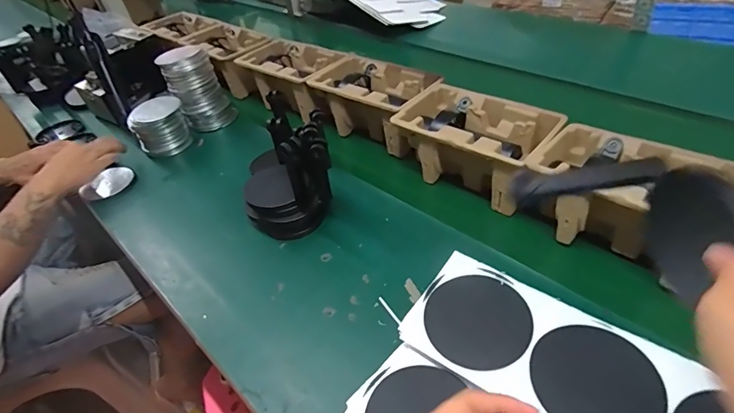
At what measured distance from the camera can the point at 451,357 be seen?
355mm

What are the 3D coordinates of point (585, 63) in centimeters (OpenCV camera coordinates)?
(59.7, -39.1, 112.7)

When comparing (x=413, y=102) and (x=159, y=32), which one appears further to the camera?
(x=159, y=32)

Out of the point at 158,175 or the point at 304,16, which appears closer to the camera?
the point at 158,175

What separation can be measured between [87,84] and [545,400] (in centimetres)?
109.9

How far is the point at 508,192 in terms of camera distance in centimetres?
59.6

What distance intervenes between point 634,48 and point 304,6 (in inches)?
40.75

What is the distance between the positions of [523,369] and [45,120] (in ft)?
4.252

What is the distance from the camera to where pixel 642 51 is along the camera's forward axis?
41.05 inches

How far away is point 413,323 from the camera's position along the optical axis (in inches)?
15.08

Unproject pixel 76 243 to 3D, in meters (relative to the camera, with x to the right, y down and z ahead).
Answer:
(-0.762, 0.097, 1.078)

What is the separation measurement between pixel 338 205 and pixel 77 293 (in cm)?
59.2

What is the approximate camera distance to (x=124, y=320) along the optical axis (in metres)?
0.832

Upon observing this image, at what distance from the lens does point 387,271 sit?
21.66 inches

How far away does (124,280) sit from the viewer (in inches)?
33.36

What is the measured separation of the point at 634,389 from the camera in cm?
31.6

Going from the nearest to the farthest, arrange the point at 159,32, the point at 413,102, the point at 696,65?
the point at 413,102 → the point at 696,65 → the point at 159,32

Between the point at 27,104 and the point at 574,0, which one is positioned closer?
the point at 27,104

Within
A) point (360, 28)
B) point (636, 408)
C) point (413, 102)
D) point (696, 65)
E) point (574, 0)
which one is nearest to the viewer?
point (636, 408)

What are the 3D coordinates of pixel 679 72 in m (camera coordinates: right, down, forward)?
(0.748, -0.320, 0.988)

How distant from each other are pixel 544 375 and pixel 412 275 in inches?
8.95

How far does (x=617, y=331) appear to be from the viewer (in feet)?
1.154

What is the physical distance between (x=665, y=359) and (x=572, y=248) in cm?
25.7
